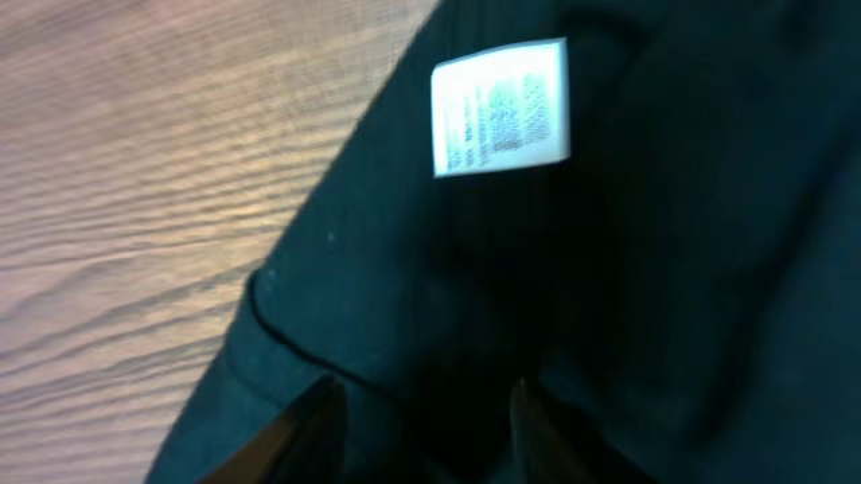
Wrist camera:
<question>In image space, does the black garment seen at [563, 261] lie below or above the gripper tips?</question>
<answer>above</answer>
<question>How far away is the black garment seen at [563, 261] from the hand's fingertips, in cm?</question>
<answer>about 6.0 cm</answer>
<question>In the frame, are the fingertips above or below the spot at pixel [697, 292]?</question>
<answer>below</answer>
